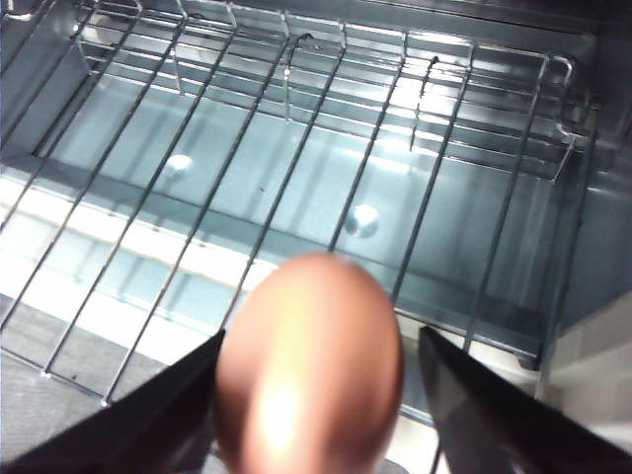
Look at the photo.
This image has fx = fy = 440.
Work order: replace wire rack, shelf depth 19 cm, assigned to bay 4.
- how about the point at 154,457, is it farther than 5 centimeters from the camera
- Yep
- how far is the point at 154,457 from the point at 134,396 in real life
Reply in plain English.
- Close to 1.3 centimeters.
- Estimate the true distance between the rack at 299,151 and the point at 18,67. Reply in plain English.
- Roughly 14.9 centimeters in a straight line.
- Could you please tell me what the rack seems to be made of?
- Metal wire
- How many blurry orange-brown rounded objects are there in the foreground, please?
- There is one blurry orange-brown rounded object in the foreground.
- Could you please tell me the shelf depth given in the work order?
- The shelf depth given in the work order is 19 cm.
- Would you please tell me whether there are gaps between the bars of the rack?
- Yes, there are gaps between the bars of the rack.
